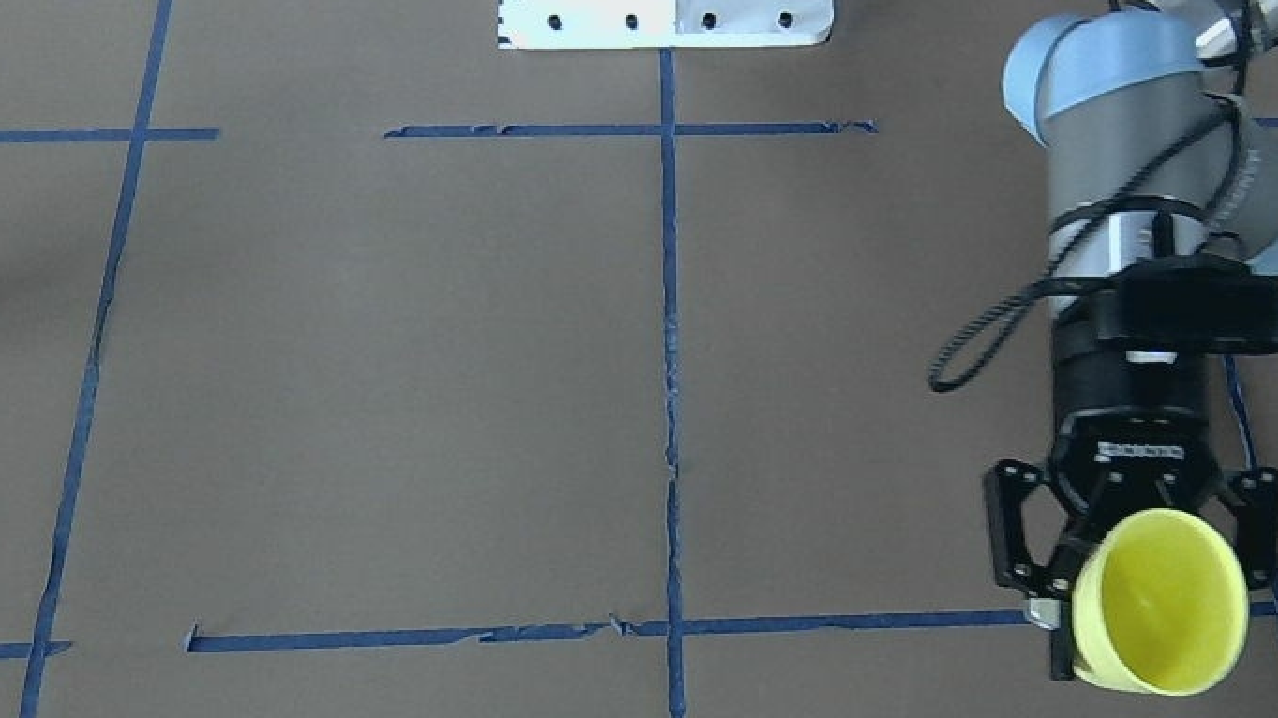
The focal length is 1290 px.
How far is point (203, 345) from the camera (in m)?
0.90
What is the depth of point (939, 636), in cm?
84.2
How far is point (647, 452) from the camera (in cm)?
88.2
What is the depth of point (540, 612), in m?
0.84
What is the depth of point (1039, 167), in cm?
100.0
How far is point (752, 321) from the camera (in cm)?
92.9
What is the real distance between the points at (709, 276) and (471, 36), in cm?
29.1
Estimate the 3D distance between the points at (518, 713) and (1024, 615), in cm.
33.2
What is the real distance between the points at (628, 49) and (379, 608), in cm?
48.4
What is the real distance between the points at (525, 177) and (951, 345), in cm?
34.3
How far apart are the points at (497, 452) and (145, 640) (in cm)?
24.9
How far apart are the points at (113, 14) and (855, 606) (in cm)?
75.0
